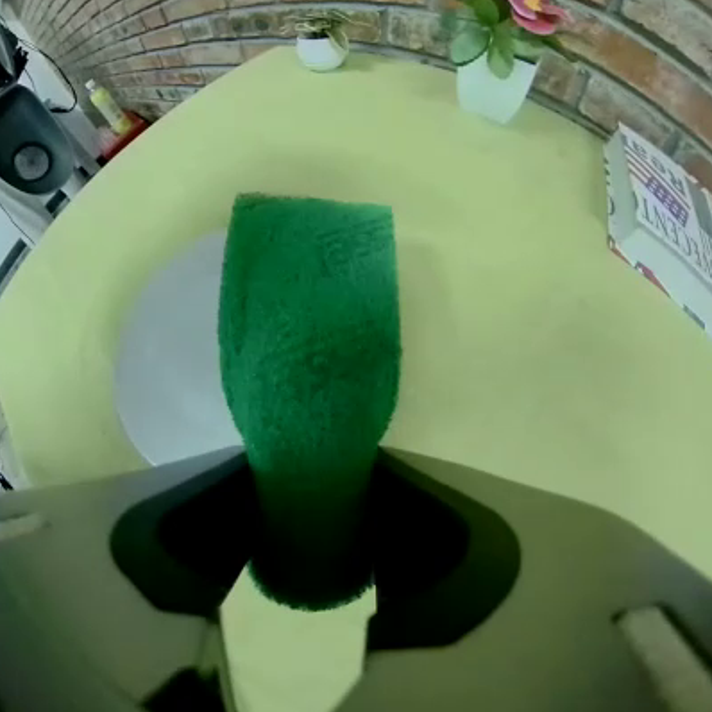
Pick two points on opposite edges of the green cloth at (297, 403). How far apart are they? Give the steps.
Real size ≈ 4.9 cm
Edges: (228, 403), (396, 403)
Apparent size = 396 - 228 = 168 px
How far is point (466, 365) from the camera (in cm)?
13.4
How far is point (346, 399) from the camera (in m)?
0.072
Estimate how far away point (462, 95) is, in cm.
19.7
